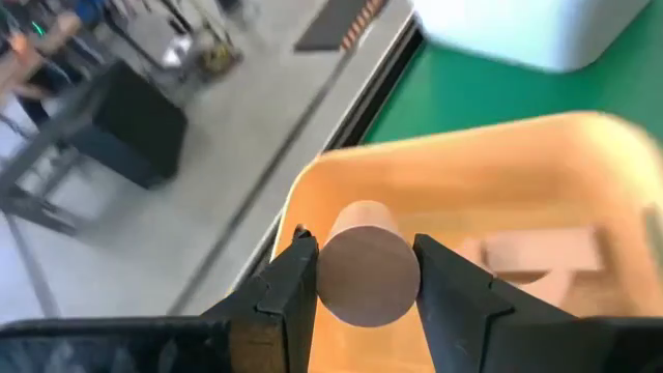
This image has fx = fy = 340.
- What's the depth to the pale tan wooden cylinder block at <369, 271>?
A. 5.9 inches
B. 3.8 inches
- B.
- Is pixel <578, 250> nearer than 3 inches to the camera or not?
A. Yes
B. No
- B.
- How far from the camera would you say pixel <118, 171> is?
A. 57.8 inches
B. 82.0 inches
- B.
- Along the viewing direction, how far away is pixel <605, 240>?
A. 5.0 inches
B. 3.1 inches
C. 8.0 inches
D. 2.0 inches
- C.
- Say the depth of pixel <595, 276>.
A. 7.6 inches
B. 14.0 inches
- A.
